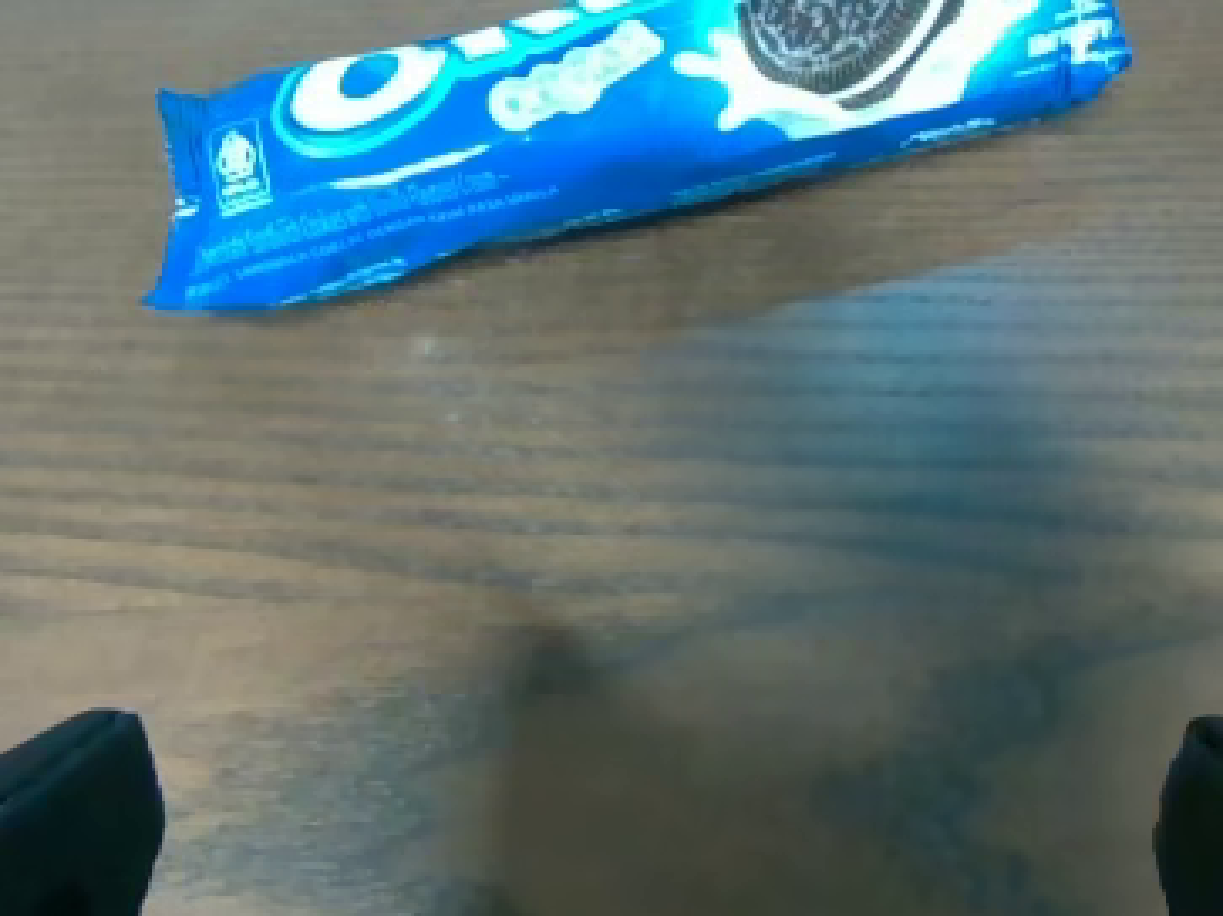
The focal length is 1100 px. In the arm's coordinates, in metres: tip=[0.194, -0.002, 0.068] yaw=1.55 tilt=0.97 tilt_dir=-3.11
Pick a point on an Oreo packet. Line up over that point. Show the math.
Oreo packet: pixel (749, 75)
Going straight down, the gripper lands at: (673, 869)
Error right in the picture ≈ 0.014 m
Error up in the picture ≈ 0.124 m
Picture right, in the arm's axes = (cos(yaw), sin(yaw)) = (cos(1.55), sin(1.55)) = (0.021, 1.000)
Picture up, in the arm's axes = (-sin(yaw), cos(yaw)) = (-1.000, 0.021)
Move = error right × picture right + error up × picture up = 0.014 × (0.021, 1.000) + 0.124 × (-1.000, 0.021) = (-0.124, 0.017) m
Target = tip + move = (0.194, -0.002) + (-0.124, 0.017) = (0.070, 0.015) m
Distance to move = √((-0.124)² + 0.017²) = 0.125 m
Lined up to begin with (within 0.02 m)? 0.125 ≥ 0.02, so no
